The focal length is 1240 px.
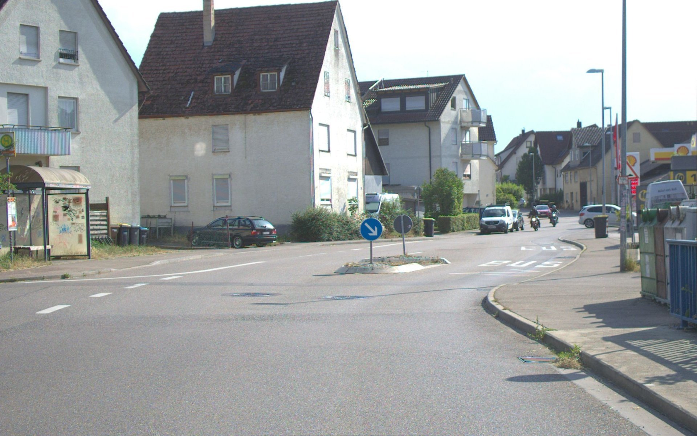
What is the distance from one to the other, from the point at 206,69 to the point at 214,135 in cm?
412

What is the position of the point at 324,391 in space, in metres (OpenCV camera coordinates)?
(-0.17, 1.43, 10.08)

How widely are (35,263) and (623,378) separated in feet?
76.4

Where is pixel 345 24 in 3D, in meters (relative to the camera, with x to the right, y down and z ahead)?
(-0.04, -10.12, 67.29)

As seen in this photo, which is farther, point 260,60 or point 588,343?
point 260,60

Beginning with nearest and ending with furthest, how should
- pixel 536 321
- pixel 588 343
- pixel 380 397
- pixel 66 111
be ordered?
1. pixel 380 397
2. pixel 588 343
3. pixel 536 321
4. pixel 66 111

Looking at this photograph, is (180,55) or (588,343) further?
(180,55)

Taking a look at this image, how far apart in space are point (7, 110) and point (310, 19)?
24649mm

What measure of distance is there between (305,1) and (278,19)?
1.80m

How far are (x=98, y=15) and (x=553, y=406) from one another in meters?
42.8

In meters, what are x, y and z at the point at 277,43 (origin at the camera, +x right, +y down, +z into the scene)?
(-3.68, -9.07, 66.64)

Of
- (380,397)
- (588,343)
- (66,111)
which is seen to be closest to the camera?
(380,397)

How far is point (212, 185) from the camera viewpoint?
6466 cm

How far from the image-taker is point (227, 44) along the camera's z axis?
67328 mm

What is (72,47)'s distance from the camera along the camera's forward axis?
48539 millimetres

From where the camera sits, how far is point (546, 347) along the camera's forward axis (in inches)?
526

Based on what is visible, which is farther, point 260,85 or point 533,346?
point 260,85

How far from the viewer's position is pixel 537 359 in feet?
40.5

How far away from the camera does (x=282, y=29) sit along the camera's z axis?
220 ft

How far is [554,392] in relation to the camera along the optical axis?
33.3 feet

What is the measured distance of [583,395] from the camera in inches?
390

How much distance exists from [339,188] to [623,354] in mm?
54275

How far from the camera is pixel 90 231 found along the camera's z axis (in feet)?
124
